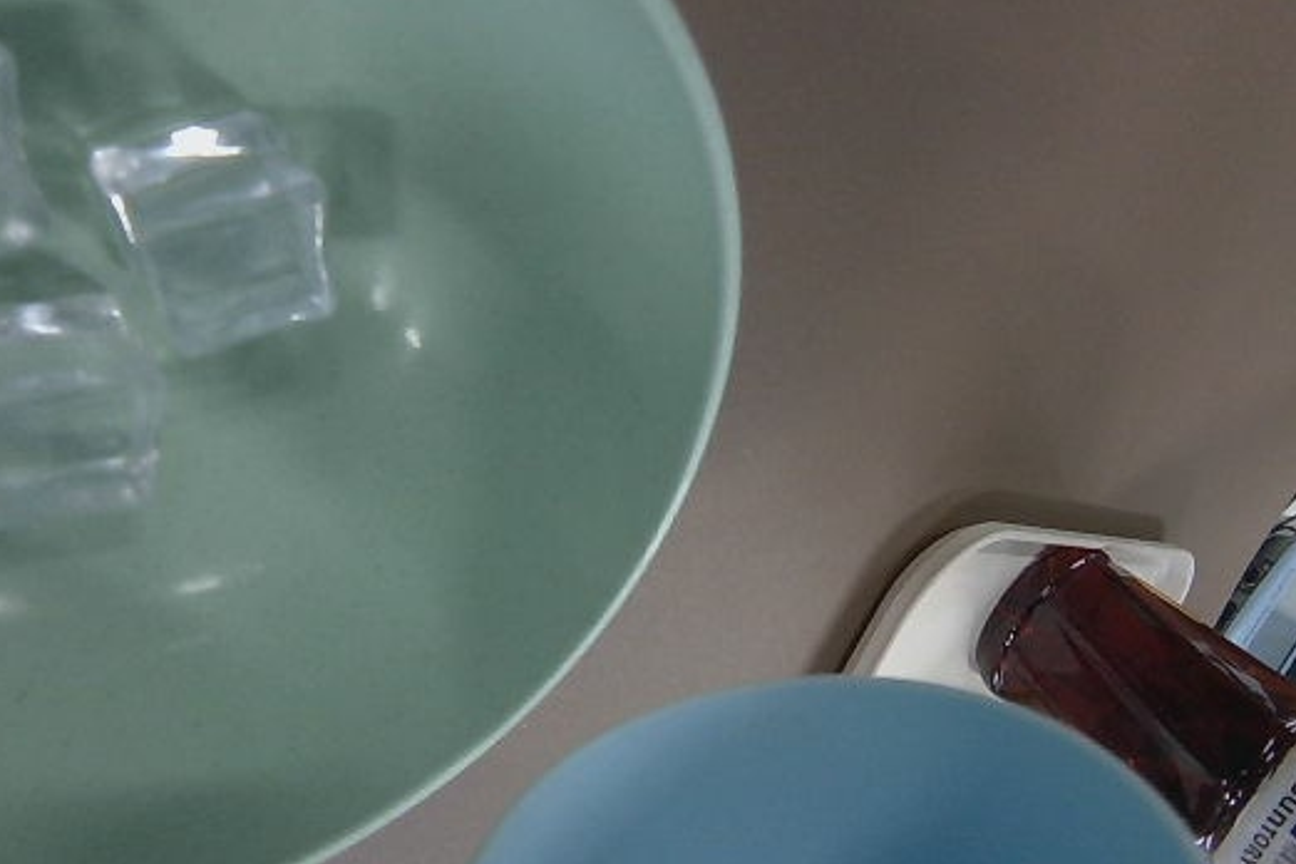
Grasp planning: width of the ice at pixel x=214, y=207? Use centimeters. ~2.7 centimeters.
